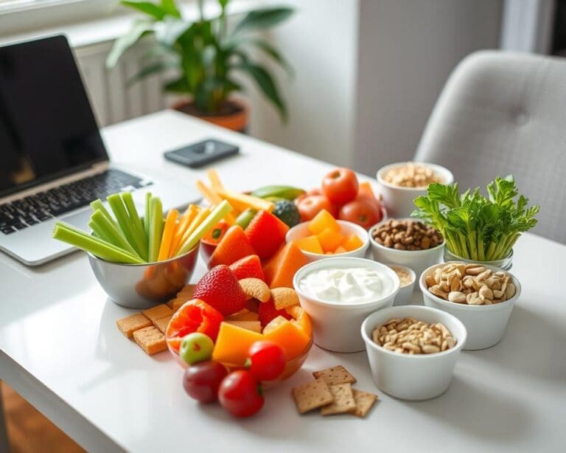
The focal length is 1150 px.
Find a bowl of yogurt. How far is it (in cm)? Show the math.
Location: (343, 298)
Opposite edges: (312, 326), (384, 264)
Span in pixels = √((384 - 312)² + (326 - 264)²) = 95 px
Actual span ≈ 9.5 cm
Depth = focal length · actual span / span in pixels = 1150 · 9.5 / 95 = 115.0 cm
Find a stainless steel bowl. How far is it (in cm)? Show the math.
Location: (144, 279)
Opposite edges: (98, 282), (191, 274)
Span in pixels = √((191 - 98)² + (282 - 274)²) = 93 px
Actual span ≈ 9.9 cm
Depth = focal length · actual span / span in pixels = 1150 · 9.9 / 93 = 122.4 cm
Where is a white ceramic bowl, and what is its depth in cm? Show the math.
Location: (341, 314)
Opposite edges: (322, 347), (365, 259)
Span in pixels = √((365 - 322)² + (347 - 259)²) = 98 px
Actual span ≈ 9.7 cm
Depth = focal length · actual span / span in pixels = 1150 · 9.7 / 98 = 113.8 cm
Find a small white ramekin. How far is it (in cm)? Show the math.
Location: (413, 366)
Opposite edges: (365, 344), (455, 366)
Span in pixels = √((455 - 365)² + (366 - 344)²) = 93 px
Actual span ≈ 8.6 cm
Depth = focal length · actual span / span in pixels = 1150 · 8.6 / 93 = 106.3 cm
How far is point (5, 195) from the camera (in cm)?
148.8
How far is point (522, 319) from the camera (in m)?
1.218
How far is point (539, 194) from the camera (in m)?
1.572
